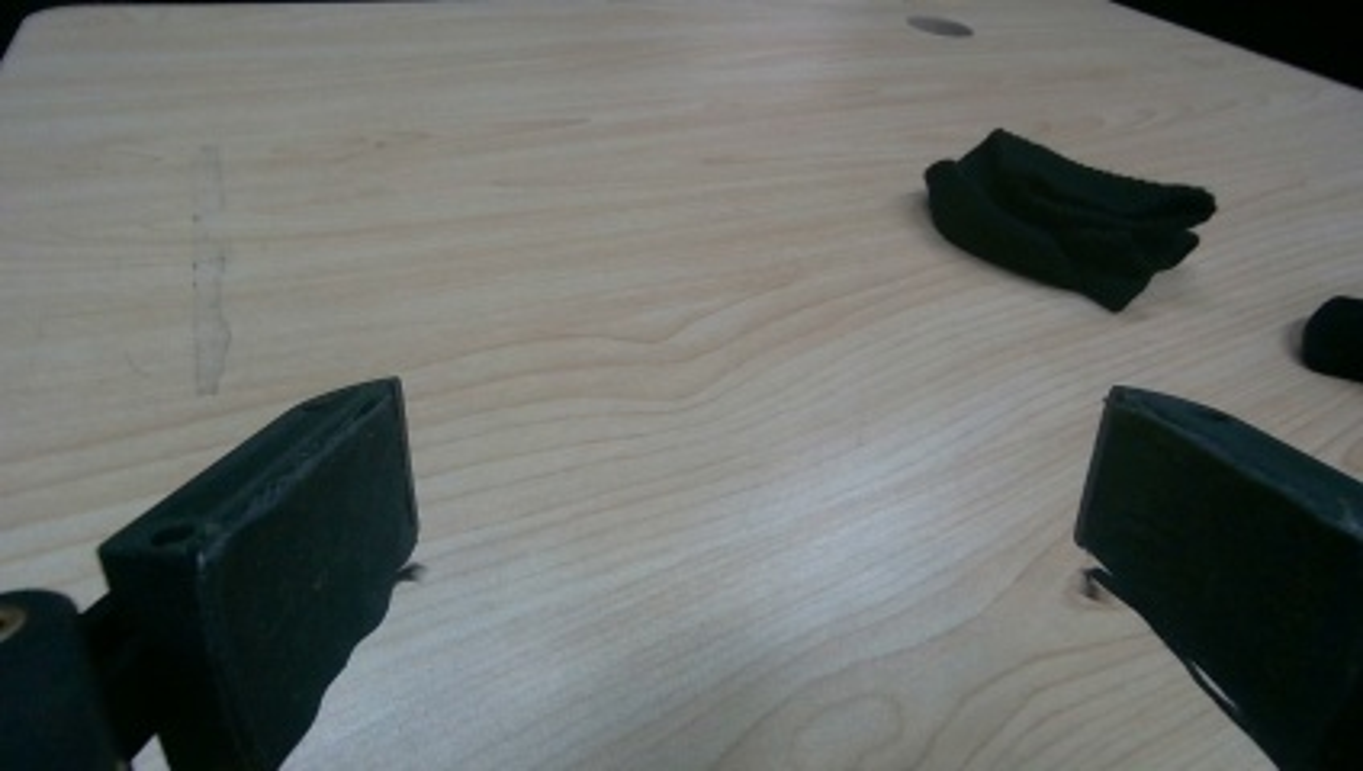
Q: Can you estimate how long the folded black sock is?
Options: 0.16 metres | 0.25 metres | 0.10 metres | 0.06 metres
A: 0.10 metres
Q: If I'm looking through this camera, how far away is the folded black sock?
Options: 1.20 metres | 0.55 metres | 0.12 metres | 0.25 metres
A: 0.25 metres
